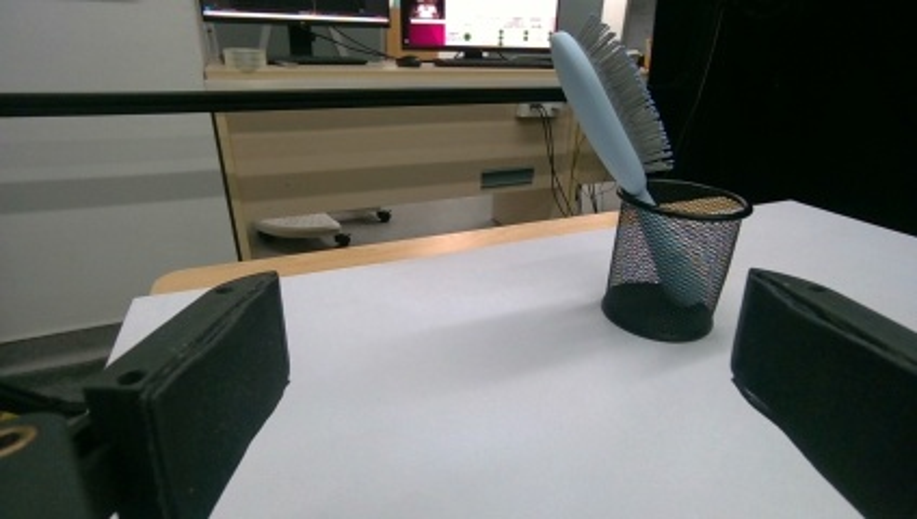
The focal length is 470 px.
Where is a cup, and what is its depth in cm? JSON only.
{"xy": [675, 234], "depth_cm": 30.5}
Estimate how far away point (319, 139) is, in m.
1.375
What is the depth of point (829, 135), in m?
1.290
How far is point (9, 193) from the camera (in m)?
1.110
